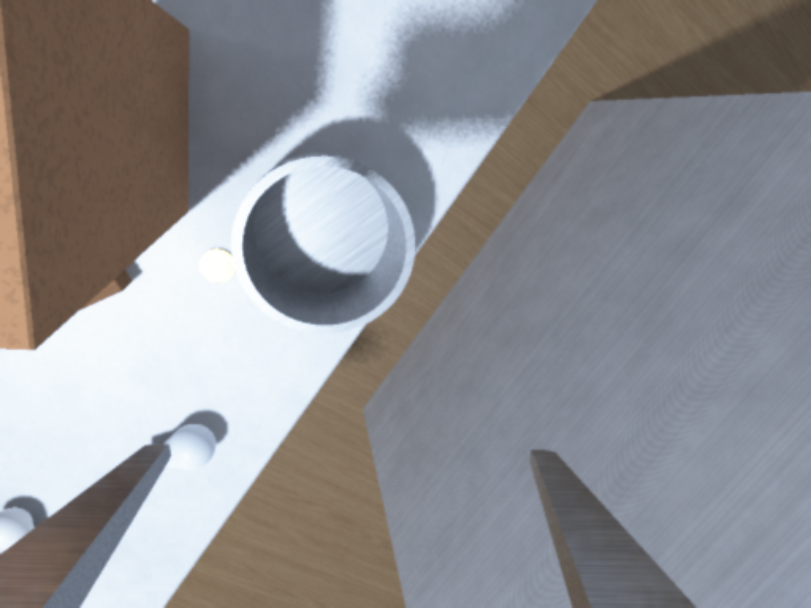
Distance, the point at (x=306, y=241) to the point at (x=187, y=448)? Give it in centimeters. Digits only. 14.2
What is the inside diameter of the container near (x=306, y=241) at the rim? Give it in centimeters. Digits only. 8.0
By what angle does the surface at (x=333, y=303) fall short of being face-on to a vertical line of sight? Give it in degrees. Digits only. 87
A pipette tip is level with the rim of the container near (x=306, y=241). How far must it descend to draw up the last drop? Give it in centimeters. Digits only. 4.8
